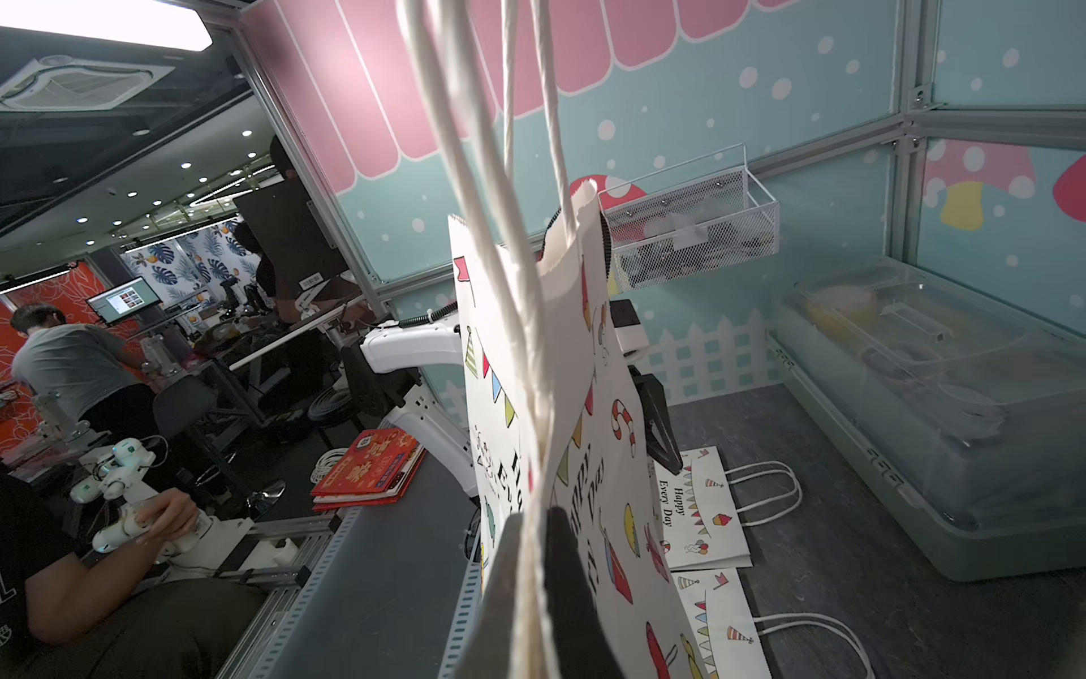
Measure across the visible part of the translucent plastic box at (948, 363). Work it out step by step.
True span ≈ 26.2 cm
Endpoints: (902, 476), (978, 294)
Apparent span = √((978 - 902)² + (476 - 294)²) = 197 px
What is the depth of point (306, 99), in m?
0.71
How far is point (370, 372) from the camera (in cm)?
54.4
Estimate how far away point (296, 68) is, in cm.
69.3
